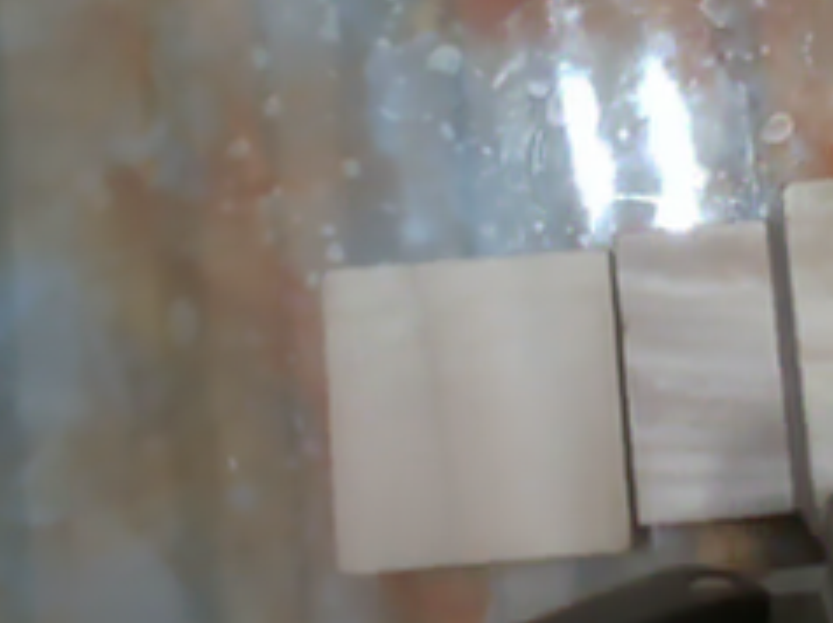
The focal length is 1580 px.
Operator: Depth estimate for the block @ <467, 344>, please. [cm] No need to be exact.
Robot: Somewhere near 31 cm.
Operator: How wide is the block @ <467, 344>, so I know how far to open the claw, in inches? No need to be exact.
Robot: roughly 2 in
